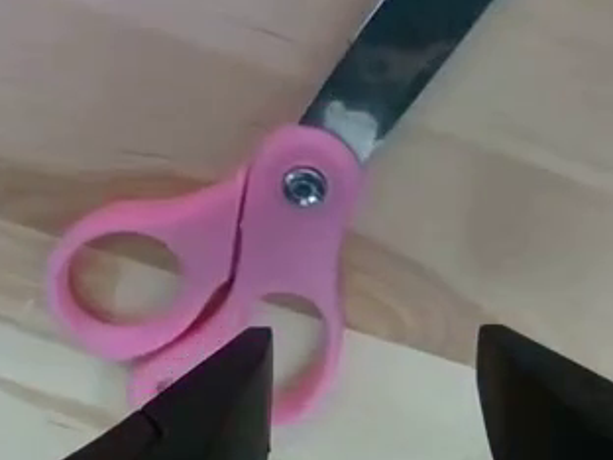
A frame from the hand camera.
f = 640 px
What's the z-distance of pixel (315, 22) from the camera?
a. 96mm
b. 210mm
a
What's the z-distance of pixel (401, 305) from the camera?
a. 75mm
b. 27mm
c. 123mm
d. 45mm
c
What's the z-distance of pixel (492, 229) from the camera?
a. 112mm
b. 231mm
a
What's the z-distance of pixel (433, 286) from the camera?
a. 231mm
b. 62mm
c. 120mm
c
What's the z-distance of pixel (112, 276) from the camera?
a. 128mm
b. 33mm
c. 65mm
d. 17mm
a
